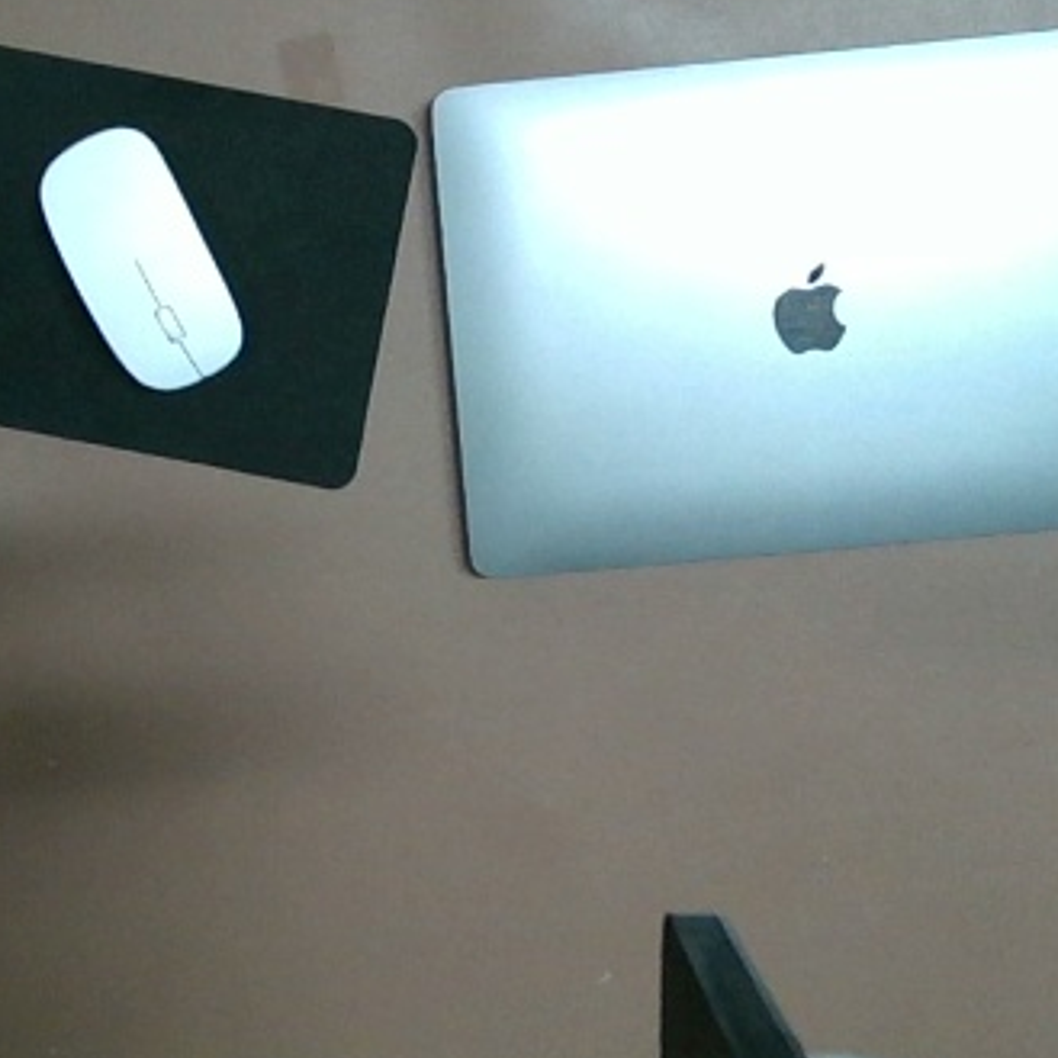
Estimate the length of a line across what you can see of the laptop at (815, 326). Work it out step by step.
Actual size ≈ 21.0 cm
Opposite edges: (791, 54), (836, 548)
Size in pixels = sqrt((836 - 791)^2 + (548 - 54)^2) = 496 px
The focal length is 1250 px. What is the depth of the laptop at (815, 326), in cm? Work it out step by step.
Depth = focal length * actual size / size in pixels = 1250 * 21.0 / 496 = 52.9 cm
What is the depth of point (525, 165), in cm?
52.3
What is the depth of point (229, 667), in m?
0.568
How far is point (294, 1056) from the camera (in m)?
0.597
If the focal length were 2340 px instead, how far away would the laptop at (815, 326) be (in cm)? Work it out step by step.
Depth = focal length * actual size / size in pixels = 2340 * 21.0 / 496 = 99.1 cm
